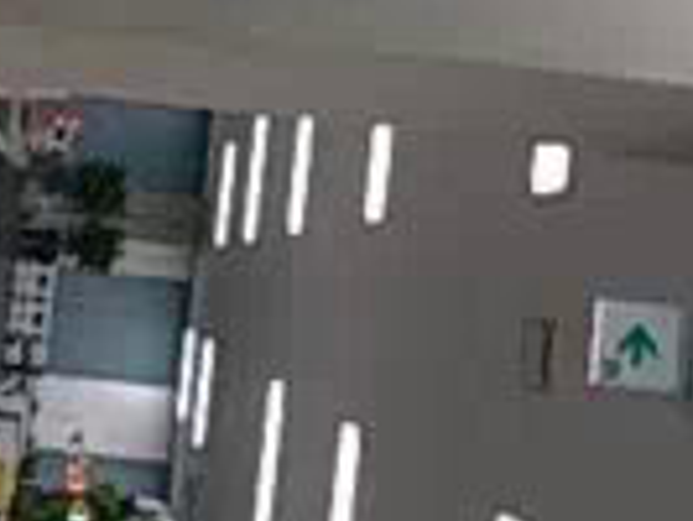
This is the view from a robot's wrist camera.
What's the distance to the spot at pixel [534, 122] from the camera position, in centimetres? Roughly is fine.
265 cm from the camera.
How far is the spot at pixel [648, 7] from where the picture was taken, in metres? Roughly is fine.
Roughly 2.21 m from the viewpoint.
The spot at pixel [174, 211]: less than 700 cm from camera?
No.
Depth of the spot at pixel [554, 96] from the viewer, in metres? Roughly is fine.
Around 2.38 m.
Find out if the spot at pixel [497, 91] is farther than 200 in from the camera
No.
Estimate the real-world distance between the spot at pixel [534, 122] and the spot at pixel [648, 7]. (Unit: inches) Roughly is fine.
I'd say 19 in.
